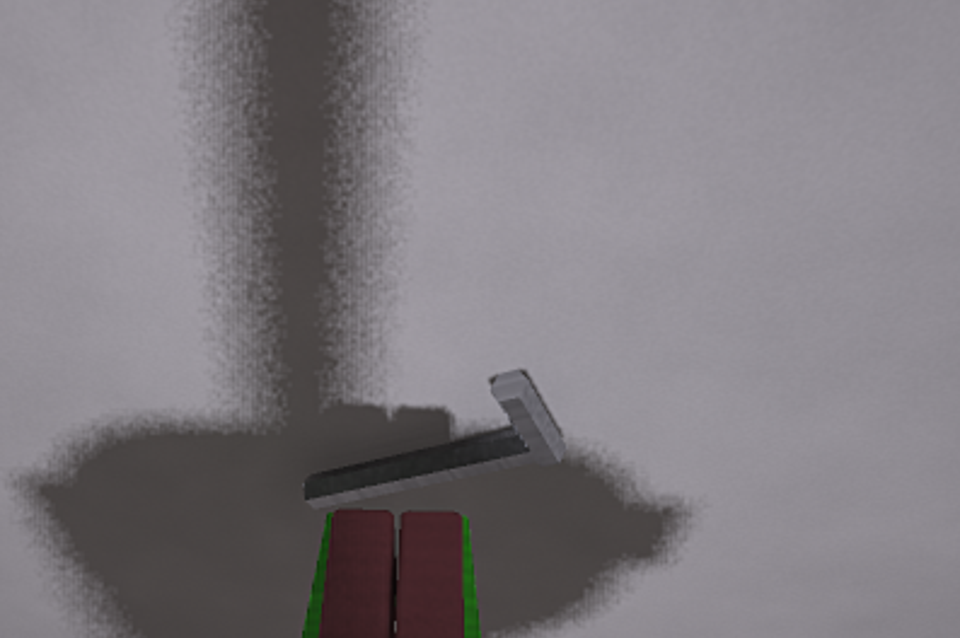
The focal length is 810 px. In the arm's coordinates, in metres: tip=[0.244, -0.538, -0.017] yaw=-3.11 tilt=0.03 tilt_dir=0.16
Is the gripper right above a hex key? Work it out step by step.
Hex key: at (450, 455)
Spot straight below the gripper: (407, 421)
Error right in the picture ≈ 0.007 m
Error up in the picture ≈ -0.004 m
Picture right, in the arm's axes = (cos(yaw), sin(yaw)) = (cos(-3.11), sin(-3.11)) = (-1.000, -0.032)
Picture up, in the arm's axes = (-sin(yaw), cos(yaw)) = (0.032, -1.000)
Move = error right × picture right + error up × picture up = 0.007 × (-1.000, -0.032) + (-0.004) × (0.032, -1.000) = (-0.007, 0.004) m
New position = tip + move = (0.244, -0.538) + (-0.007, 0.004) = (0.237, -0.534) m
Length of the move = √((-0.007)² + 0.004²) = 0.008 m
Lined up (within 0.02 m)? 0.008 < 0.02, so yes
